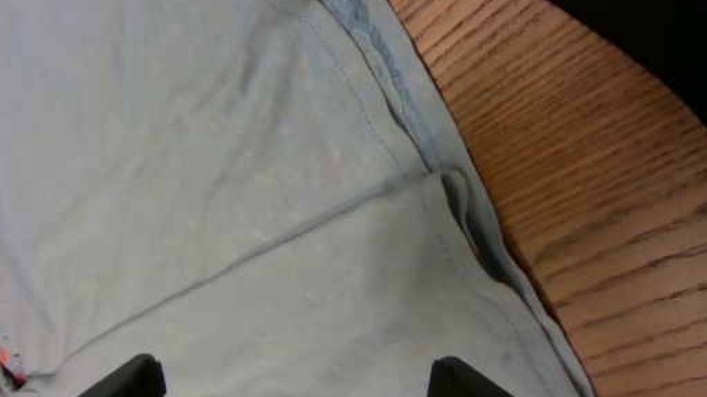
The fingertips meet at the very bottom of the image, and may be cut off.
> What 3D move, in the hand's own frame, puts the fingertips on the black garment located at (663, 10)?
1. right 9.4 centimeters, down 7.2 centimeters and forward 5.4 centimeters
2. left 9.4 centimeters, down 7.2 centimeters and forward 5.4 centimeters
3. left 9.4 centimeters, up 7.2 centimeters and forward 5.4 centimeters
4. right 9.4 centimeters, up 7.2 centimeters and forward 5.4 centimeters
4
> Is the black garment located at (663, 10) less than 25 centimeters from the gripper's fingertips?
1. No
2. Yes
2
